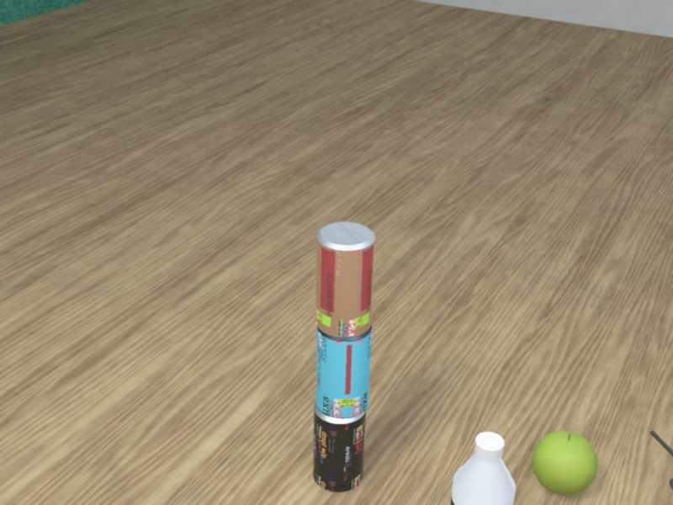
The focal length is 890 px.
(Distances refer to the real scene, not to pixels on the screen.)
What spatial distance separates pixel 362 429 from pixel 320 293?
21.2 centimetres

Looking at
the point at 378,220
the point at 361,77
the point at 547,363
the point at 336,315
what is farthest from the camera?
the point at 361,77

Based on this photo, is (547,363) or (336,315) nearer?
(336,315)

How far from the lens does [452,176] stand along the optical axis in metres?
2.06

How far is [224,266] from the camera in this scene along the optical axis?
167.1 cm

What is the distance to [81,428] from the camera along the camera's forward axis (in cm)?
125.7

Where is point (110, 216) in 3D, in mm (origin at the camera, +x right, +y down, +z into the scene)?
(-467, -74, 1844)

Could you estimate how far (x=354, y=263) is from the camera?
98.5cm

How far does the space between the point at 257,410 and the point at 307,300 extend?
0.31 m

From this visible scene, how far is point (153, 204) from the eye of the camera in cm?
189.7

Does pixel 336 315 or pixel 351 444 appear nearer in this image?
pixel 336 315

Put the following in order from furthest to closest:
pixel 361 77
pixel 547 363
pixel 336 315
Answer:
1. pixel 361 77
2. pixel 547 363
3. pixel 336 315

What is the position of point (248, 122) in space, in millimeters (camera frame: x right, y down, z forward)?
(-231, -342, 2345)

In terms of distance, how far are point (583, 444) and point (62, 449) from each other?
69.5cm

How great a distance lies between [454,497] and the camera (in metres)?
0.98

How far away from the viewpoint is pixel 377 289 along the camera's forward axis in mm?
1607

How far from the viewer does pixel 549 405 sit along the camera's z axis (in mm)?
1325

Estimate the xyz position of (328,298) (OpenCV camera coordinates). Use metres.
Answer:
(-0.009, 0.052, 1.012)

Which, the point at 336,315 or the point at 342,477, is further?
the point at 342,477

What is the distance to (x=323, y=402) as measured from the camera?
1093mm

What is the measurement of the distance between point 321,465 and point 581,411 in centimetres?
41.9

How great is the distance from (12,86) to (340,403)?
187.5 centimetres

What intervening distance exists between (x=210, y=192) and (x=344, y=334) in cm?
99.9
